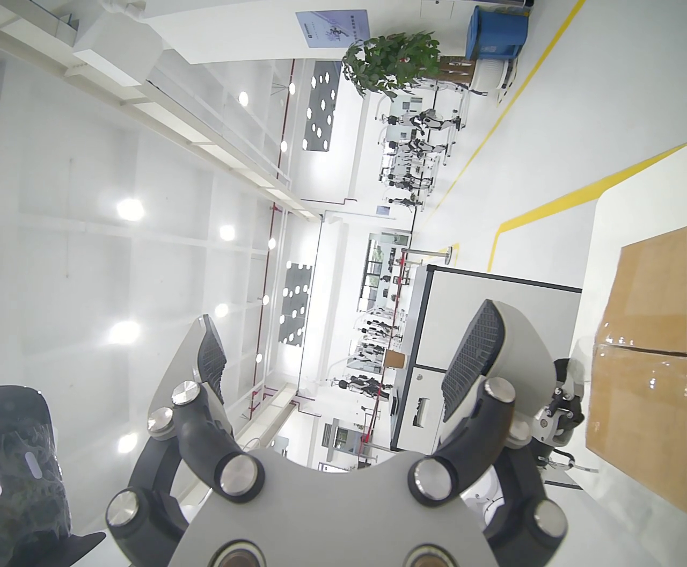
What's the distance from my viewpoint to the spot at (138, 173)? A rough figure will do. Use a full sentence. Measured from the camera, the spot at (138, 173) is 4.0 m away.
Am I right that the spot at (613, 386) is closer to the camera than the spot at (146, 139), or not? Yes
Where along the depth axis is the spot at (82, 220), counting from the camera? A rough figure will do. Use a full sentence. The distance from the camera to the spot at (82, 220) is 3.4 m.
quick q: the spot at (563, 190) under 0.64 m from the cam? No
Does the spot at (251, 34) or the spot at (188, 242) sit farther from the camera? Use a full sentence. Of the spot at (251, 34) and the spot at (188, 242), the camera is farther from the spot at (188, 242).
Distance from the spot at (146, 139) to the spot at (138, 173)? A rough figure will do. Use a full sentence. Going straight from the spot at (138, 173) to the spot at (146, 139) covers 0.6 m.
